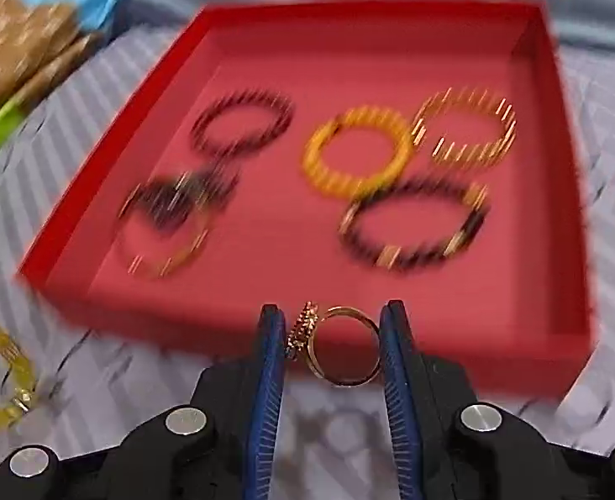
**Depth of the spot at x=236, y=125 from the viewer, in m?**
0.329 meters.

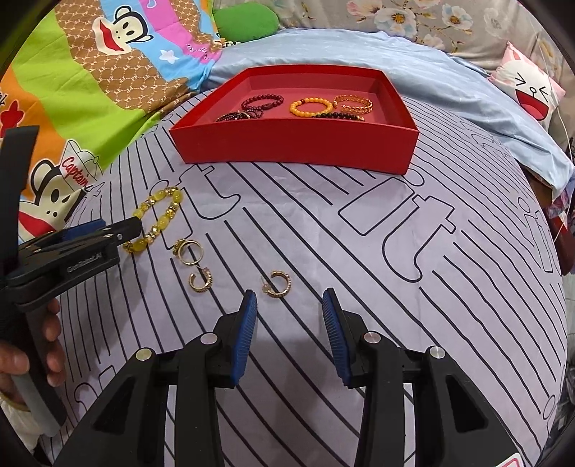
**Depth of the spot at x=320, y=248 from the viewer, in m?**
0.156 meters.

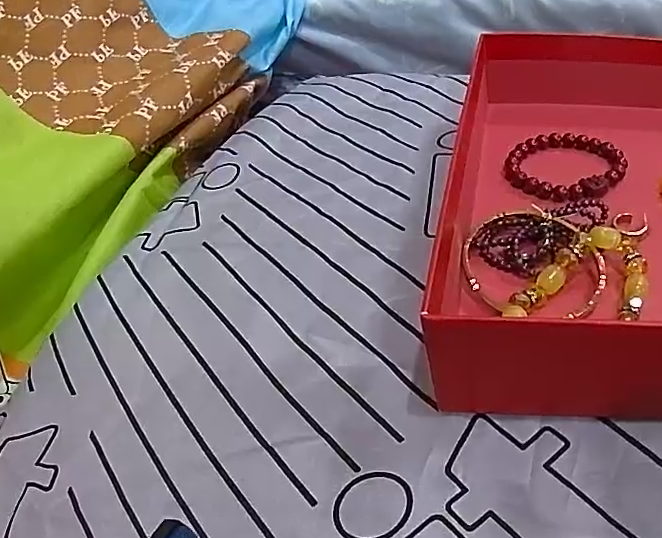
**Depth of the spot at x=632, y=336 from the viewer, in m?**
0.162 meters.

